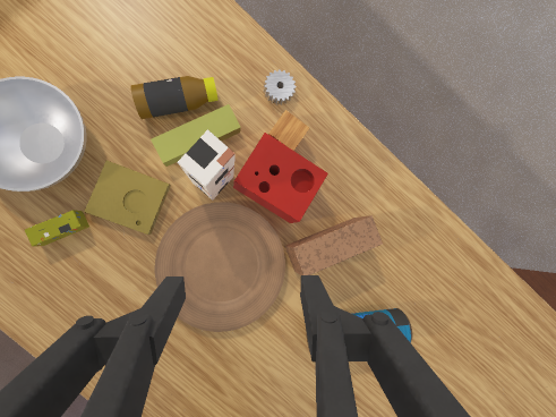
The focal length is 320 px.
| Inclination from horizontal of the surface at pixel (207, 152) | 0 deg |
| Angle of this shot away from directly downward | 10 deg |
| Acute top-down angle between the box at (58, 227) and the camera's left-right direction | 24 deg |
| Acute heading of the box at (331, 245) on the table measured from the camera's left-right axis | 21 deg |
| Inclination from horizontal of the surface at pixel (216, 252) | 0 deg |
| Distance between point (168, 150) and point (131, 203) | 8.4 cm |
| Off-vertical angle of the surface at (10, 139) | 63 deg |
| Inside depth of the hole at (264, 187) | 1.5 cm |
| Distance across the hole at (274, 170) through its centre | 1.3 cm |
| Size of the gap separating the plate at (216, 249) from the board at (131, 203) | 1.8 cm |
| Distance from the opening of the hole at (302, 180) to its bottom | 1.5 cm |
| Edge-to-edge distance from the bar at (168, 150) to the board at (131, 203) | 2.1 cm |
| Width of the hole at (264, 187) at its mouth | 1.4 cm |
